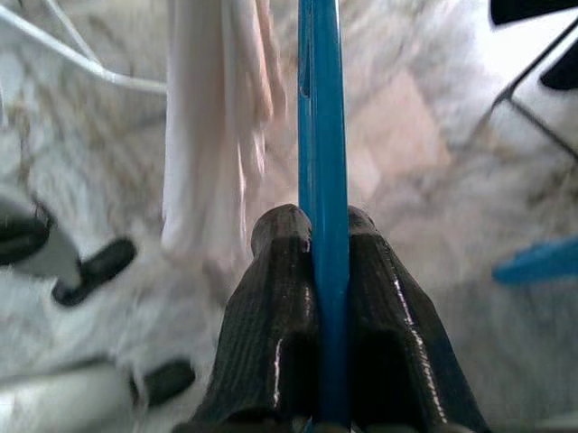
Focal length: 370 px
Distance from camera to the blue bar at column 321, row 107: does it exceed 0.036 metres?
Yep
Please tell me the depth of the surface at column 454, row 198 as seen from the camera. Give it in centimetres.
89.2
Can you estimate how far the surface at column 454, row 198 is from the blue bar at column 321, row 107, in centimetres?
91.2
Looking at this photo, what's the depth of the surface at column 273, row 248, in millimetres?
70
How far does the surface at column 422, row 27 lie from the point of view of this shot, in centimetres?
109.5
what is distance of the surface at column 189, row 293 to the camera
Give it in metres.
0.757
